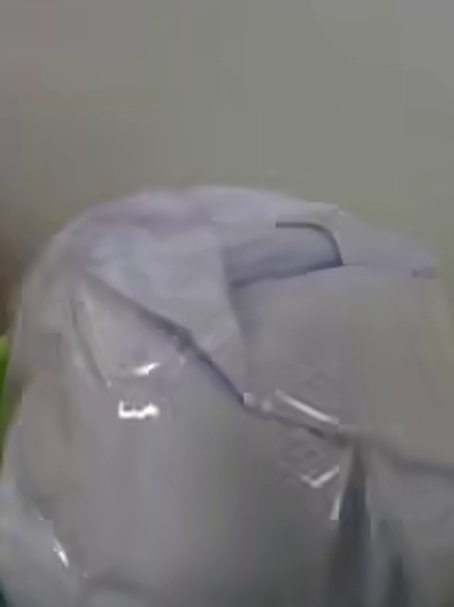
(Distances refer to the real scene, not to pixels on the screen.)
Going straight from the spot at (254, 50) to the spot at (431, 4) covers 54mm.
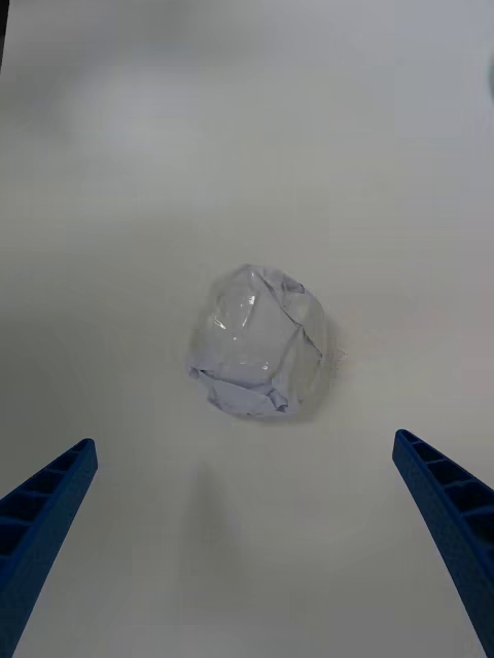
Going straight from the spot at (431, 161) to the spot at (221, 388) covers 229mm.
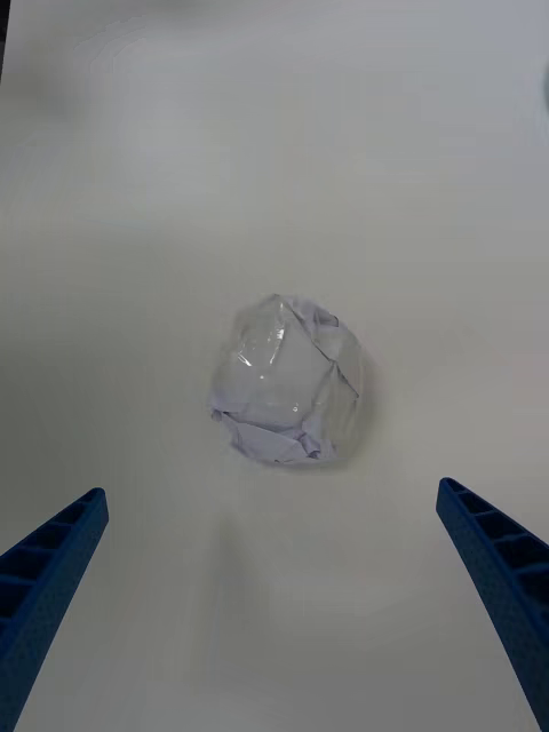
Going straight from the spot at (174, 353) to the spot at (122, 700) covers 174mm.
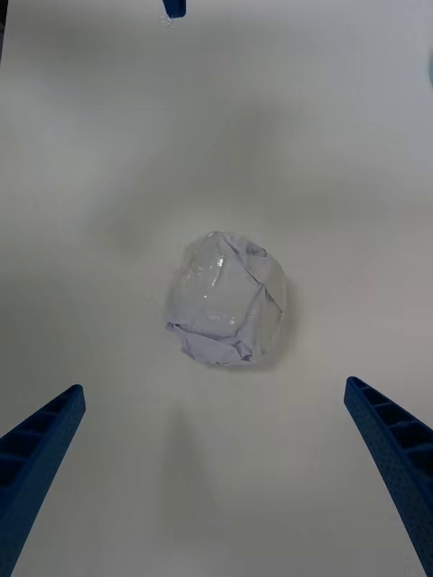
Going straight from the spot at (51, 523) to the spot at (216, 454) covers 109mm.
